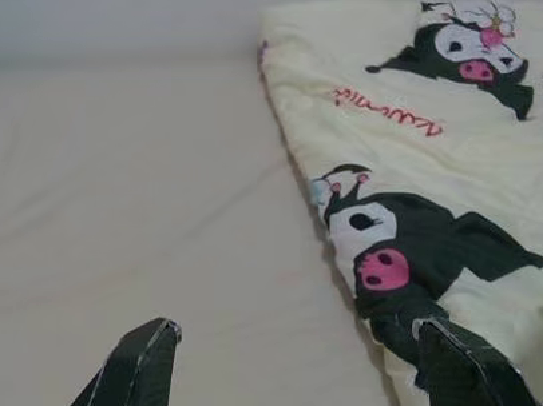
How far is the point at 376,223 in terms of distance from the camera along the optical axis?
1.540 ft

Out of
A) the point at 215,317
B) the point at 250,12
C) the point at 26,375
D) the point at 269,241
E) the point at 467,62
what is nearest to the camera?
the point at 26,375

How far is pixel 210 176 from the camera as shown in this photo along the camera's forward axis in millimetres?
618

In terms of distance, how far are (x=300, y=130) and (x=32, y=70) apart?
45.3 centimetres

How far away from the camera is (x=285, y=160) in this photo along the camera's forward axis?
65.1cm

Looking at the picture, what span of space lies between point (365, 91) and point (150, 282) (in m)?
0.378

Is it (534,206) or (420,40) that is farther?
(420,40)

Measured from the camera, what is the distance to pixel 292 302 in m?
0.461

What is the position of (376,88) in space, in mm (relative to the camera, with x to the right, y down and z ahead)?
(131, -142, 704)

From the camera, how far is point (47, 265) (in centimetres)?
49.4

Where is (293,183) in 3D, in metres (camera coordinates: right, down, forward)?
(0.024, -0.020, 0.612)

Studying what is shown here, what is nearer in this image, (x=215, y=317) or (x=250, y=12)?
(x=215, y=317)

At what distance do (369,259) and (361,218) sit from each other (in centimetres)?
4.8

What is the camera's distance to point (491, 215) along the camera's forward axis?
0.502m

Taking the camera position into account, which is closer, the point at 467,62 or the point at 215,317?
the point at 215,317

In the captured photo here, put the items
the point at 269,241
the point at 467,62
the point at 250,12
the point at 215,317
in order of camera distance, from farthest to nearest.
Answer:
the point at 250,12 > the point at 467,62 > the point at 269,241 > the point at 215,317

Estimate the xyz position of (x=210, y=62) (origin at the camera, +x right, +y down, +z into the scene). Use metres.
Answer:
(-0.095, -0.217, 0.870)

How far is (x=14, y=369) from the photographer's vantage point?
0.397 m

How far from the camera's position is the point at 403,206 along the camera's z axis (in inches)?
19.05

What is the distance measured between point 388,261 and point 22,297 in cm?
30.9

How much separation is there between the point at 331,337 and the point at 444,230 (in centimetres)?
13.0

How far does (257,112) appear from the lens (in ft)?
2.451
